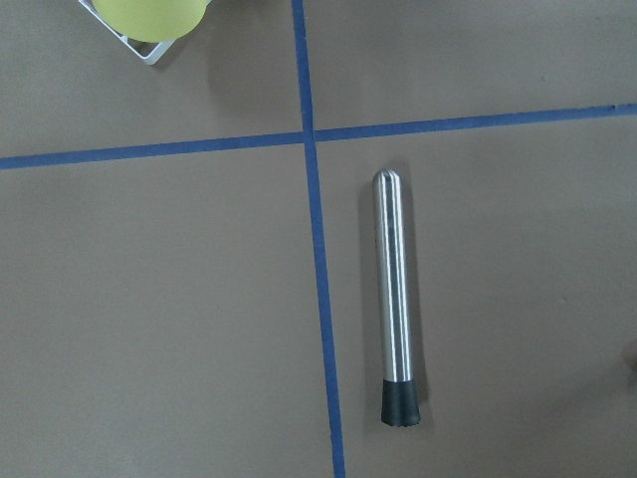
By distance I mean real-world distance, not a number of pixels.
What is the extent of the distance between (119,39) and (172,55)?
0.05 metres

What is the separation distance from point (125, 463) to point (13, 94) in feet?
1.08

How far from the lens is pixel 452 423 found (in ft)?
1.31

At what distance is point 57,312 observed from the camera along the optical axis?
39.4cm

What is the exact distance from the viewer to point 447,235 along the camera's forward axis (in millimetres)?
399

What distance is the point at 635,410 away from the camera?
403 mm

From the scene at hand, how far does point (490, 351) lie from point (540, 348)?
0.146 feet

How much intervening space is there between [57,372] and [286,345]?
197 mm

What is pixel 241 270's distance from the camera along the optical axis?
1.300 feet

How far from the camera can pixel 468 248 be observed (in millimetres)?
399

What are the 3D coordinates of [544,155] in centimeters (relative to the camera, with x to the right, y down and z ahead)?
(19.5, -7.4, 40.0)

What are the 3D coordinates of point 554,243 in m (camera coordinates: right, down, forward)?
(0.204, 0.002, 0.401)

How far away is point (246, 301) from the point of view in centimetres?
39.7

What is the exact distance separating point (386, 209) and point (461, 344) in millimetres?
134

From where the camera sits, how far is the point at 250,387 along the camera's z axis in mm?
397

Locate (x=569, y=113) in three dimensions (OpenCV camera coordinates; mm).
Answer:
(217, -111, 400)

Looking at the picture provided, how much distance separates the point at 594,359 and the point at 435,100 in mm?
265

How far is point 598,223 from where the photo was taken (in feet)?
1.32
